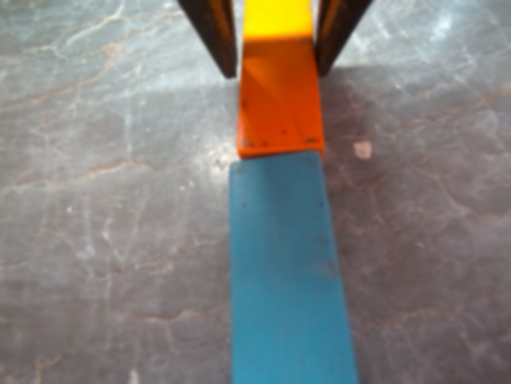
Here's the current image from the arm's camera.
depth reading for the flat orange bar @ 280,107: 3.0 in
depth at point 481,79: 3.2 in
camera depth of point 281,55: 3.4 in
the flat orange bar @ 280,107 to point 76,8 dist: 6.3 in
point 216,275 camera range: 3.0 in
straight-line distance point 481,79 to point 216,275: 4.9 in
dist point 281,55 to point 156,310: 3.8 in
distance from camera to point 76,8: 5.9 in
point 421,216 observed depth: 2.7 in
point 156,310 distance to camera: 3.0 in
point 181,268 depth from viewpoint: 3.1 in
